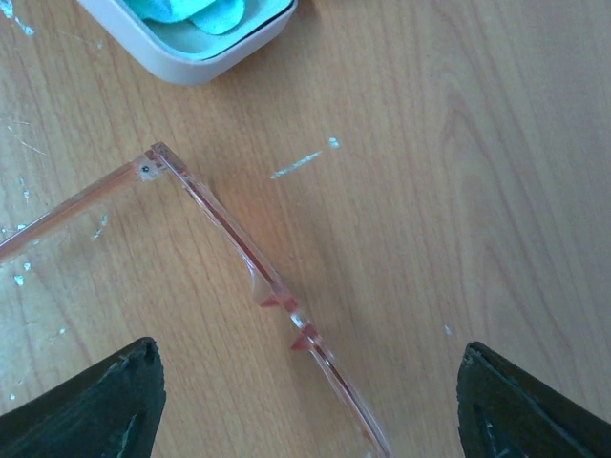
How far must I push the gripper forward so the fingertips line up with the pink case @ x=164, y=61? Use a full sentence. The approach-axis offset between the TCP and the pink case @ x=164, y=61 is 50 mm.
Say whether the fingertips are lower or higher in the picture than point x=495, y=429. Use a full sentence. In the picture, the fingertips appear higher than point x=495, y=429.
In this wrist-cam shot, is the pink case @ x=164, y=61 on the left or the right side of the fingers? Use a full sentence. Relative to my fingers, the pink case @ x=164, y=61 is on my left.
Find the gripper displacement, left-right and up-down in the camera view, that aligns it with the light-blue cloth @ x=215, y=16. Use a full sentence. The lateral and vertical move bringing the gripper in line with the light-blue cloth @ x=215, y=16 is 34 mm to the left and 78 mm up.
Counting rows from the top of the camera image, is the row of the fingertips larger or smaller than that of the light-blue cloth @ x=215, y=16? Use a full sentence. The row number is larger for the fingertips.
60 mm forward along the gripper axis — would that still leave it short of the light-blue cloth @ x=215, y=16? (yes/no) yes
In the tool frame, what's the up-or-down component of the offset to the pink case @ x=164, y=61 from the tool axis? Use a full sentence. For the arm to point straight at the pink case @ x=164, y=61, its up/down shift in the gripper's own frame is 66 mm up.
